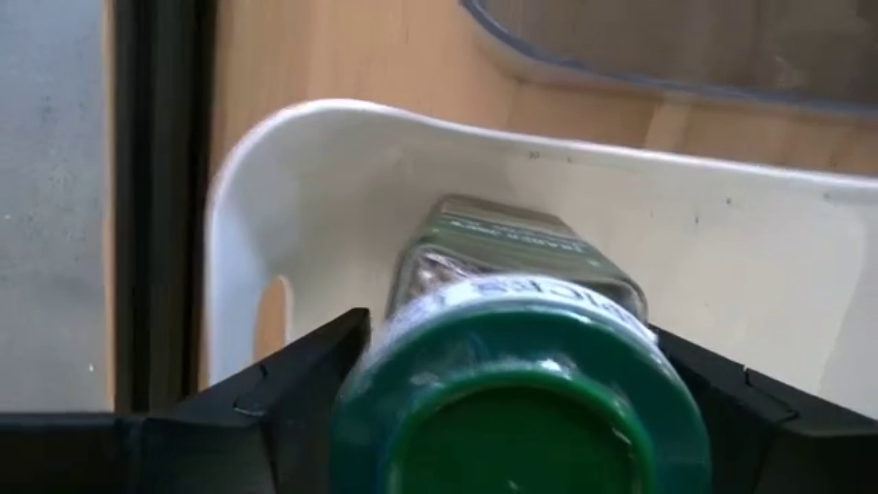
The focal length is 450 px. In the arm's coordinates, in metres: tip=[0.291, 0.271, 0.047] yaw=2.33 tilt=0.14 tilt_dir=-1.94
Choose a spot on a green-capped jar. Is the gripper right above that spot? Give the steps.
Green-capped jar: at (520, 400)
Spot straight below the gripper: (484, 329)
Gap right in the picture ≈ 0.003 m
Gap up in the picture ≈ 0.011 m (as if seen from straight overhead; perspective puts the point's pixel below the landing spot)
Picture right, in the arm's axes = (cos(yaw), sin(yaw)) = (cos(2.33), sin(2.33)) = (-0.688, 0.725)
Picture up, in the arm's axes = (-sin(yaw), cos(yaw)) = (-0.725, -0.688)
Move = gap right × picture right + gap up × picture up = 0.003 × (-0.688, 0.725) + 0.011 × (-0.725, -0.688) = (-0.010, -0.005) m
Target = tip + move = (0.291, 0.271) + (-0.010, -0.005) = (0.281, 0.266) m
Distance to move = √((-0.010)² + (-0.005)²) = 0.011 m
Lined up (within 0.02 m)? 0.011 < 0.02, so yes
